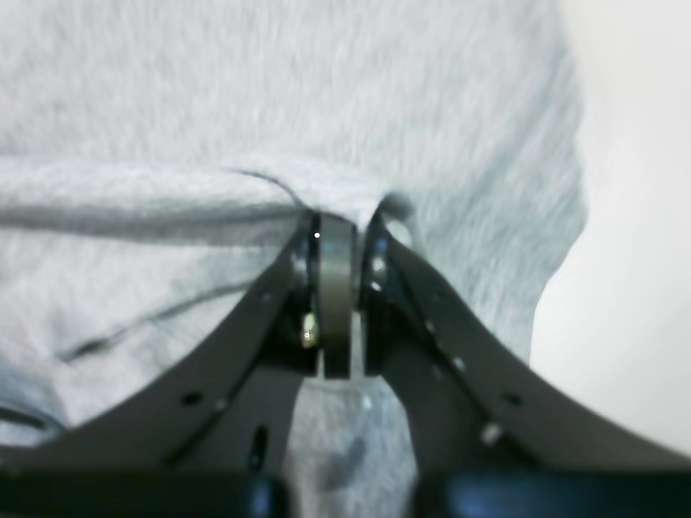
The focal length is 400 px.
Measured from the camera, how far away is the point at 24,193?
0.144 m

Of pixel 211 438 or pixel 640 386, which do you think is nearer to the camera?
pixel 211 438

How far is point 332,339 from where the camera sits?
3.95 inches

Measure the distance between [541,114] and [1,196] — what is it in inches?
8.44

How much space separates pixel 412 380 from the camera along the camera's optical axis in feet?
0.274

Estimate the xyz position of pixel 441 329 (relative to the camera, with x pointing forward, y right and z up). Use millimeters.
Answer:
(73, 18, -13)

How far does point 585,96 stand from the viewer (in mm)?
185

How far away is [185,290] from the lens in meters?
0.149

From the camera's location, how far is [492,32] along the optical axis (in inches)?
6.89

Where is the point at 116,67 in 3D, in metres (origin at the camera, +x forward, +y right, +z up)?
(0.167, -0.093, 0.078)

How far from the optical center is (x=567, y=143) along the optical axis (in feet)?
0.569

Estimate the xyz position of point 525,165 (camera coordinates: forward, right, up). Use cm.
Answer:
(16.9, 8.0, 4.1)

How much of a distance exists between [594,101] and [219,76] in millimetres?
176

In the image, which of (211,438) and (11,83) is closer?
(211,438)

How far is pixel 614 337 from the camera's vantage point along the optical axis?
173 millimetres

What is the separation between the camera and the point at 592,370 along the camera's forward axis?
17.1 cm

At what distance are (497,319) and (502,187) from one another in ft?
0.186

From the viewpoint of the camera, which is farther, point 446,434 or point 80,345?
point 80,345

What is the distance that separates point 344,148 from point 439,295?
9.9cm

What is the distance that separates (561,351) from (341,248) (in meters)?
0.128

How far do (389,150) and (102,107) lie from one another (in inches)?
4.58
